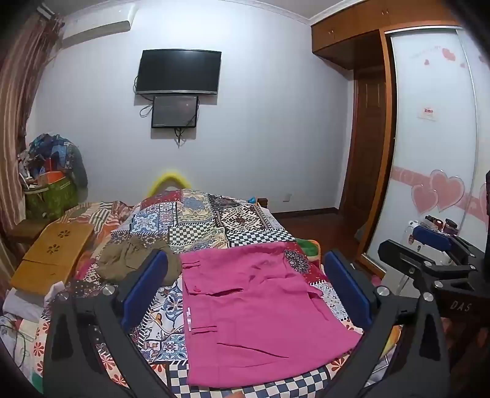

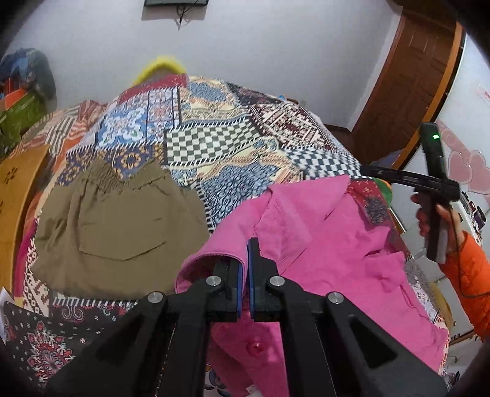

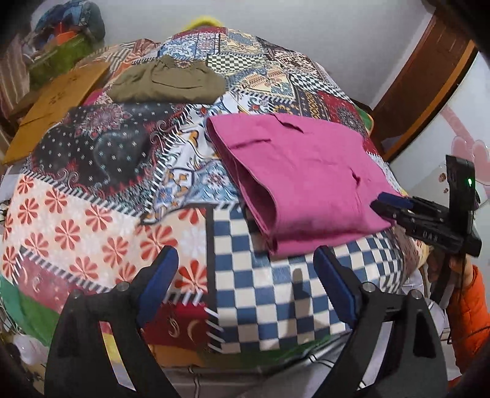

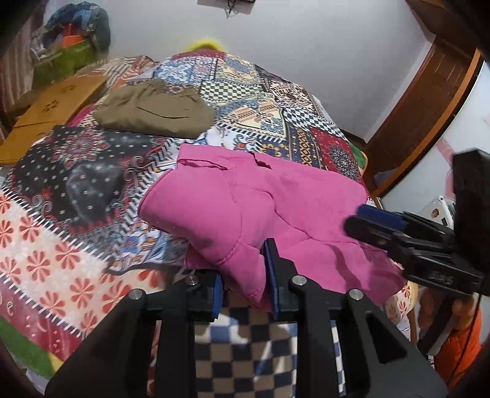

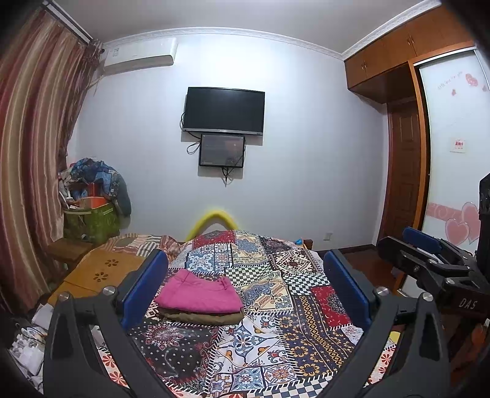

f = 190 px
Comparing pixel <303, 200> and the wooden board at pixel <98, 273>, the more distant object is pixel <303, 200>.
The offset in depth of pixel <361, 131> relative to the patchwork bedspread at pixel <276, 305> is 53.7 inches.
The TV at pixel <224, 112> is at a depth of 61.4 inches.
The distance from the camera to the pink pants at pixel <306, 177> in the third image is 6.7 inches.
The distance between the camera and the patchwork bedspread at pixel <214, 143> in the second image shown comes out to 15.3 inches.
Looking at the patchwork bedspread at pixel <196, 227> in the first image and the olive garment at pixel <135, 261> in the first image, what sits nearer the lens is the olive garment.
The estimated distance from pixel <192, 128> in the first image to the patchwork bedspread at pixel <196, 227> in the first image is 43.9 inches.
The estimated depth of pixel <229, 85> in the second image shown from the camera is 22.4 inches.
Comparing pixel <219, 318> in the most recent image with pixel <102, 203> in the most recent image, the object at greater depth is pixel <102, 203> in the most recent image.
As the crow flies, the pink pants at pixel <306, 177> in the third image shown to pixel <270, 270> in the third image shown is 3.5 inches.
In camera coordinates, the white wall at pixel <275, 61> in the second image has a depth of 46.6 inches.
